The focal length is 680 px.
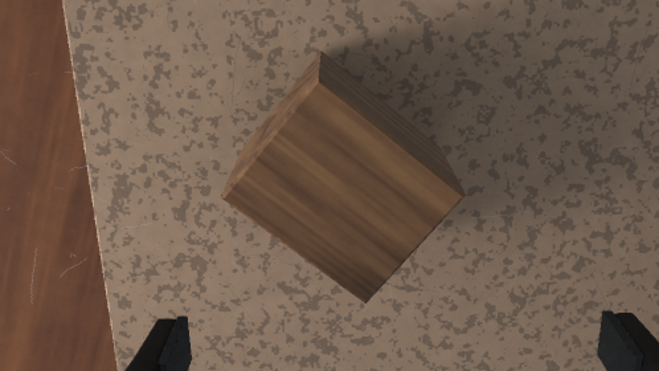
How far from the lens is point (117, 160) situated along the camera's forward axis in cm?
20.1

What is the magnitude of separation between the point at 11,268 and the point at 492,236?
19.8 cm

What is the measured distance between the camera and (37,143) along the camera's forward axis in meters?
0.267

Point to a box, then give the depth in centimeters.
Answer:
(462, 54), 19.1 centimeters

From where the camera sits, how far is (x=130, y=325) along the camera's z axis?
219 millimetres

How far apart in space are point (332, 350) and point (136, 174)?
8.3 cm

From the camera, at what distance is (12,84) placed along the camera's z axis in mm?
259

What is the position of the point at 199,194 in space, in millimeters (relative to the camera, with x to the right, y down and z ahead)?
(-39, 3, 204)

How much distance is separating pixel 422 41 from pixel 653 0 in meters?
0.064

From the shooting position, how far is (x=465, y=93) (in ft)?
0.637

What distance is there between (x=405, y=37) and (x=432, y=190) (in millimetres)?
51

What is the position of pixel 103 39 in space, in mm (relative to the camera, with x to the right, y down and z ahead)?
(-63, -41, 189)

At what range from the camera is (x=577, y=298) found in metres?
0.216

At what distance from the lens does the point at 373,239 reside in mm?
164

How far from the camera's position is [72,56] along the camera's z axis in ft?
0.627

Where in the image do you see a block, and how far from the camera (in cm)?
(343, 179), 15.9 cm
